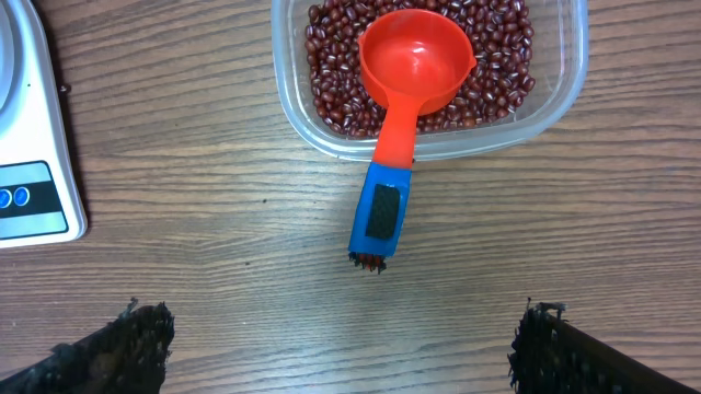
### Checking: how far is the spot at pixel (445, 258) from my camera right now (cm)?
26.6 cm

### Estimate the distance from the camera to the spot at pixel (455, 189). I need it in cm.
26.0 cm

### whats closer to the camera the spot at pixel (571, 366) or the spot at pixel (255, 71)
The spot at pixel (571, 366)

